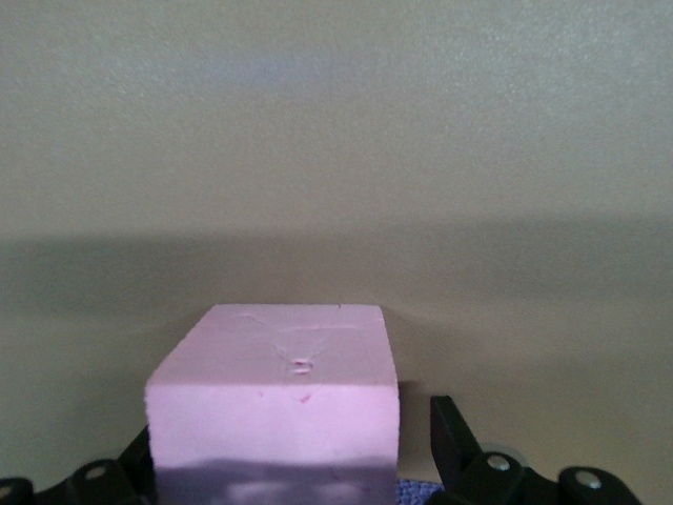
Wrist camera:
further back: the plain pale pink foam cube at (276, 409) or the surface at (504, 424): the surface at (504, 424)
the plain pale pink foam cube at (276, 409)–the surface at (99, 177) distance: 0.109 m
camera-nearest of the surface at (16, 407) and the surface at (567, 69): the surface at (567, 69)
the surface at (16, 407) ↔ the surface at (255, 61) distance: 0.171 m
the surface at (567, 69)–the surface at (131, 103) distance: 0.152 m
direct distance the surface at (504, 424)–the surface at (40, 412): 0.194 m
camera-nearest of the surface at (40, 412) and the surface at (131, 103): the surface at (131, 103)
camera range to the surface at (255, 61): 0.139 m
